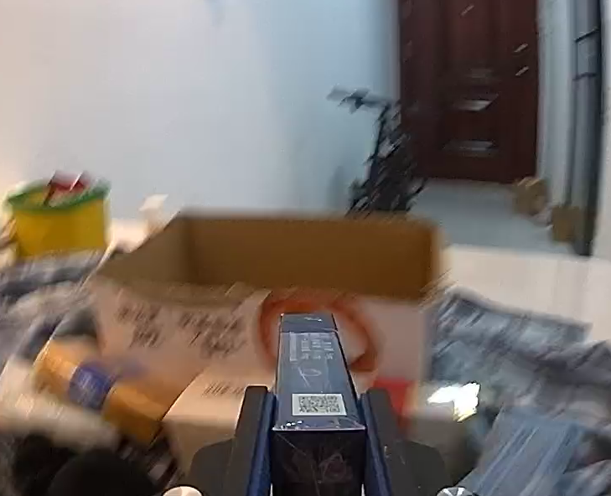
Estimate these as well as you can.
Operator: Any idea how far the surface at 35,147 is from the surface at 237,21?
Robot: 37 inches
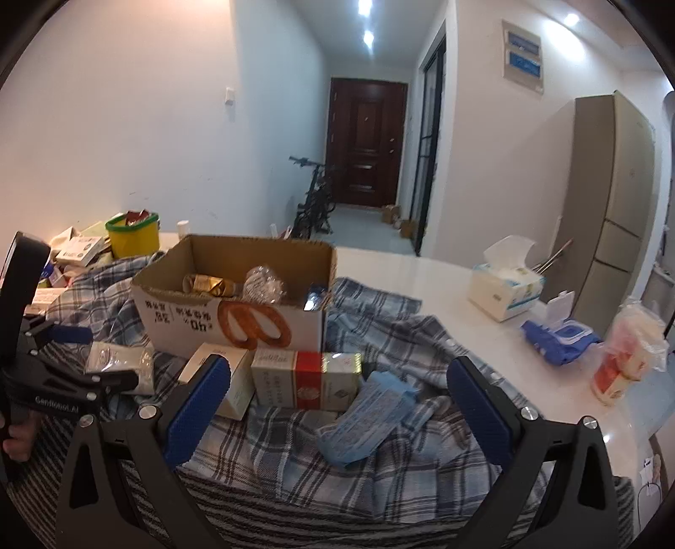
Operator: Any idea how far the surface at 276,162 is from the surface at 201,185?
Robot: 42 inches
